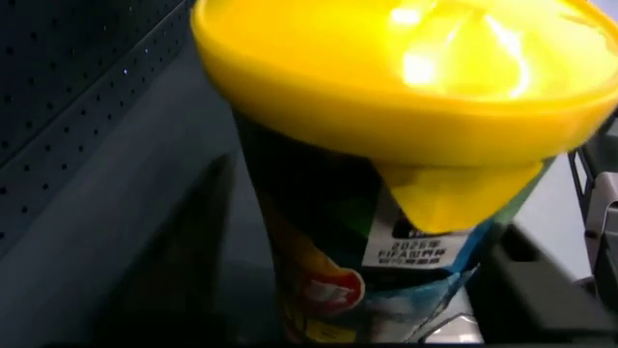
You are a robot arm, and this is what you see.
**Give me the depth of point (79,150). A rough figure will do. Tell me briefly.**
The camera's distance to point (79,150) comes out to 316 mm.

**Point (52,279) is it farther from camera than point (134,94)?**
no

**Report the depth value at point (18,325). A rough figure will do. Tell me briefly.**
The depth of point (18,325) is 222 mm.

